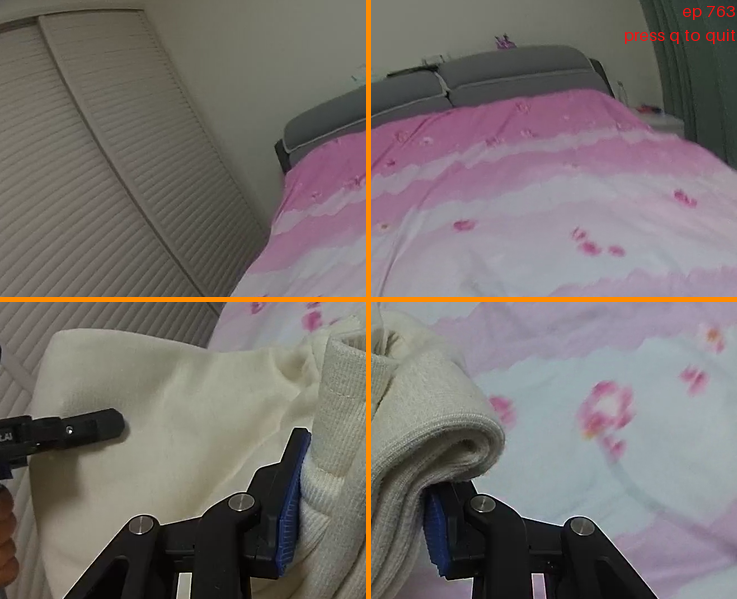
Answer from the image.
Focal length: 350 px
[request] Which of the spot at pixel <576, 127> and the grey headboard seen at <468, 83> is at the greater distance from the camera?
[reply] The grey headboard seen at <468, 83>.
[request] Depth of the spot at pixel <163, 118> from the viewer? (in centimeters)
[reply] 144.4 centimetres.
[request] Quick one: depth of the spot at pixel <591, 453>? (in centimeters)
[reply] 30.7 centimetres.
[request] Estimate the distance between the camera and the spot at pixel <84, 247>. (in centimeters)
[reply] 91.4 centimetres.
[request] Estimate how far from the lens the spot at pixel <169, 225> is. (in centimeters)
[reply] 138.4 centimetres.
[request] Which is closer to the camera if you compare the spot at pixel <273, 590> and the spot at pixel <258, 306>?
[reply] The spot at pixel <273, 590>.
